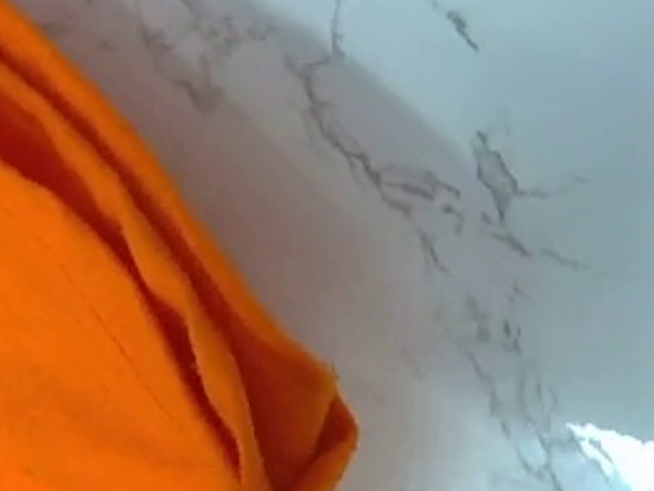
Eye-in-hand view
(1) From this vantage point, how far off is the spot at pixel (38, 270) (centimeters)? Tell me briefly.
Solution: From the lens, the spot at pixel (38, 270) is about 18.8 cm away.
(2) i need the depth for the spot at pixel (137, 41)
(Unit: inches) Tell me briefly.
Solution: In this image, the depth of the spot at pixel (137, 41) is roughly 6.9 in.
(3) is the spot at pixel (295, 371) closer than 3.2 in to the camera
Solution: No.
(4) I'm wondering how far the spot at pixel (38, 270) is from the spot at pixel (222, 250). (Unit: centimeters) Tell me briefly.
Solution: Between the spot at pixel (222, 250) and the spot at pixel (38, 270), the distance is 3.8 cm.
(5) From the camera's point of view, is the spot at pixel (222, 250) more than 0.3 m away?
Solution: No.
